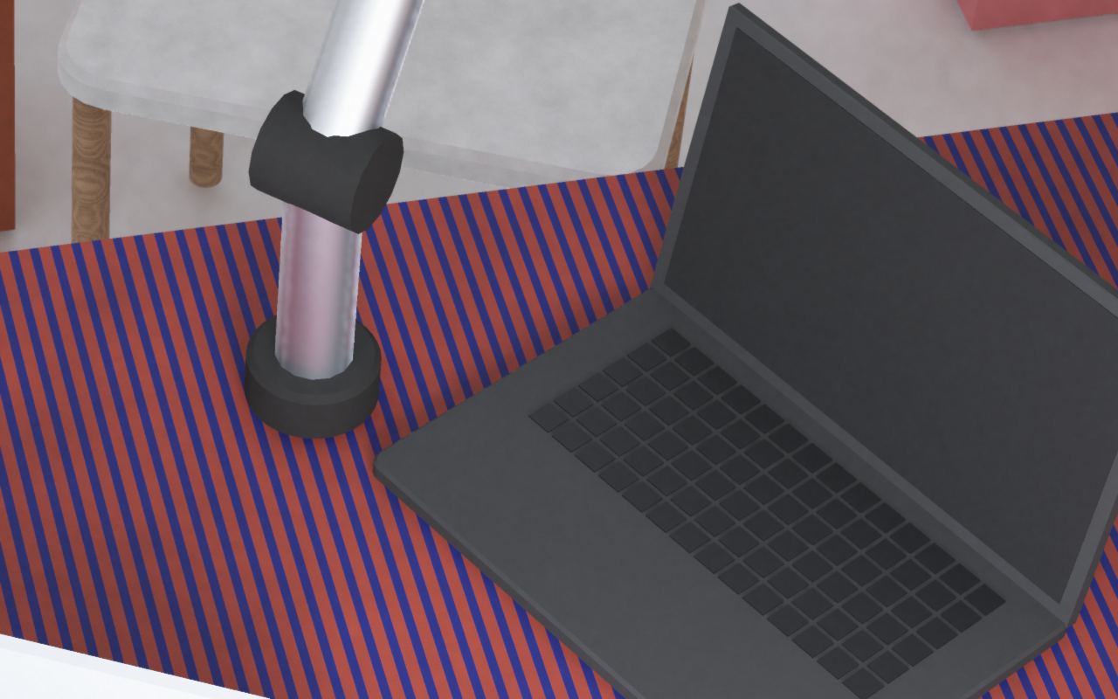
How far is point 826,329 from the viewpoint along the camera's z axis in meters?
2.423

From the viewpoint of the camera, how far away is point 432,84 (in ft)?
10.201

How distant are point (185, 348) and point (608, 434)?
0.806 ft

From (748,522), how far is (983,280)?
193mm

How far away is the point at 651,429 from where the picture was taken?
7.996ft

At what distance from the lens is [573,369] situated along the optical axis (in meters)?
2.466

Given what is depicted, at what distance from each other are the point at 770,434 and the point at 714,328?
0.082 metres

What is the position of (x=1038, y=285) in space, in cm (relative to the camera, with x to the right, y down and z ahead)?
(25.2, -3.4, 229.4)

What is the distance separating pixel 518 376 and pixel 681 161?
1.311 meters

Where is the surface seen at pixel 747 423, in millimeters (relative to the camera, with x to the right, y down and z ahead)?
(105, 41, 2448)

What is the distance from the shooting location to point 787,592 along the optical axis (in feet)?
7.747

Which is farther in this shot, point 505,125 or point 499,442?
point 505,125

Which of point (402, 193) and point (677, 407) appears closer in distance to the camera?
point (677, 407)

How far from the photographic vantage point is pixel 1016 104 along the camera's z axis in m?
3.839

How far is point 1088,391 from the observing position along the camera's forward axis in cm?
229.4

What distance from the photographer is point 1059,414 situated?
7.594ft

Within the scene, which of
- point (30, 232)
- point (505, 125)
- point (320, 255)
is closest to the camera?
point (320, 255)

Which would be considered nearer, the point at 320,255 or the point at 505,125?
the point at 320,255

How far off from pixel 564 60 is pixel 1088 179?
60.7 cm

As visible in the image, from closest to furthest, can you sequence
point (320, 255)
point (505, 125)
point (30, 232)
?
point (320, 255) < point (505, 125) < point (30, 232)

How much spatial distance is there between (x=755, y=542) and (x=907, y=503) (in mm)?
93

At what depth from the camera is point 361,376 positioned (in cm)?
241.6

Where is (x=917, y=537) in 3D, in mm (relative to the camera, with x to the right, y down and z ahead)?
(197, 103, 2397)
